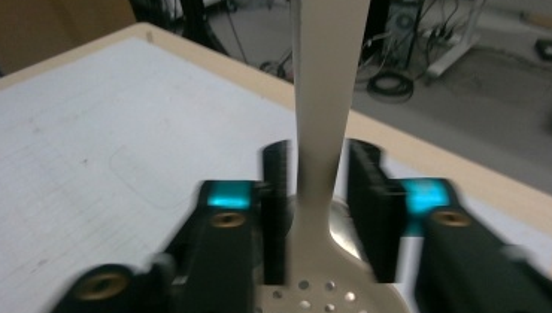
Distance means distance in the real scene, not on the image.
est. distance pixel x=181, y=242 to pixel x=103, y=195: 14.5 in.
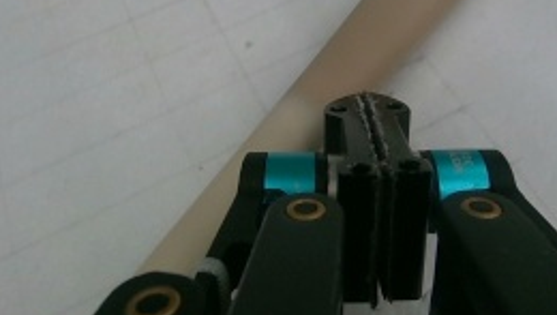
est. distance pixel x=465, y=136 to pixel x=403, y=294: 2.3 in.
